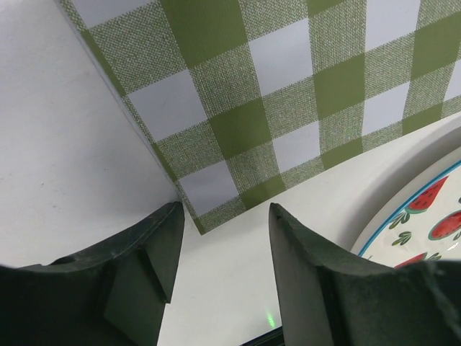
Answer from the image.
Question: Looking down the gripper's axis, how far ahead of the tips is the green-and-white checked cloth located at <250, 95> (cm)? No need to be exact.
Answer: 2 cm

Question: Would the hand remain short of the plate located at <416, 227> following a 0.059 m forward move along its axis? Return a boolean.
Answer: False

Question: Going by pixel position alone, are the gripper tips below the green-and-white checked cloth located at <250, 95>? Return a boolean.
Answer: True

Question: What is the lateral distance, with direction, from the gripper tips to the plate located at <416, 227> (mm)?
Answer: Right: 154 mm

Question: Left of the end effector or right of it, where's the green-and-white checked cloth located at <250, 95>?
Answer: Right

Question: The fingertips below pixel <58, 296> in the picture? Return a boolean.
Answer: False

